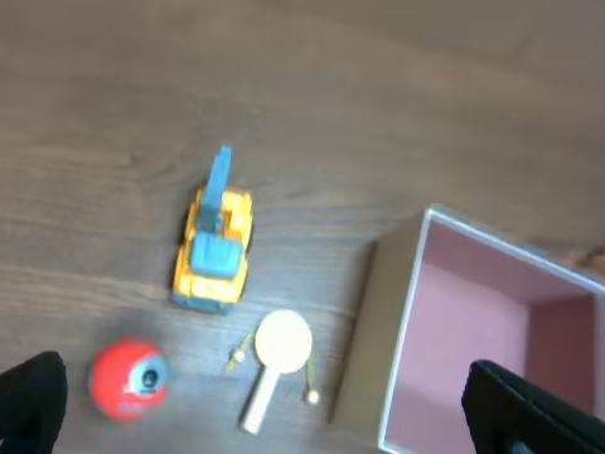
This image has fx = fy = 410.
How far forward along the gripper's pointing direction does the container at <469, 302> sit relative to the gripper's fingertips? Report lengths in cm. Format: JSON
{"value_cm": 28.4}
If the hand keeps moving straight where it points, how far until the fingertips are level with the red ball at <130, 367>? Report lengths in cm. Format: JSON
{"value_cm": 14.3}
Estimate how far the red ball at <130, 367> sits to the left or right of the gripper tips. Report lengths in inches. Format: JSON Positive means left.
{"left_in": 3.8}
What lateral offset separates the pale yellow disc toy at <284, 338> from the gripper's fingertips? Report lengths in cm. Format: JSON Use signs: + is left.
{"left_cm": -1.5}
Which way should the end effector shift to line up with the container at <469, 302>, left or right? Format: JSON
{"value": "right"}
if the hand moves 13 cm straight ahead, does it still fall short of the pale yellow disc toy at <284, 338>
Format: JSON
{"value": true}
